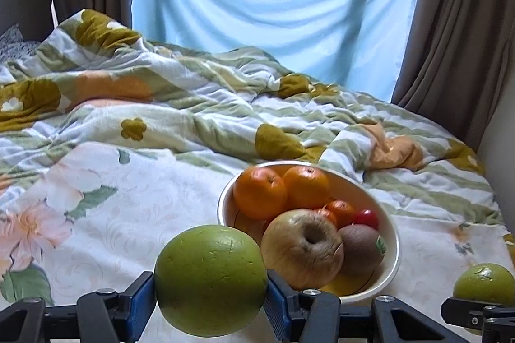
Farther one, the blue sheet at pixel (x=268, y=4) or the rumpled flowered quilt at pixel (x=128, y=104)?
The blue sheet

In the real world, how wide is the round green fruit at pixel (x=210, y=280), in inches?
1.7 inches

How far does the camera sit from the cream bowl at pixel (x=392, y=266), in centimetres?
28.6 centimetres

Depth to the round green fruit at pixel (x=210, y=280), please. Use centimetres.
11.9 centimetres

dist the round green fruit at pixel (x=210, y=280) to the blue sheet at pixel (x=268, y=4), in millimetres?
1498 millimetres

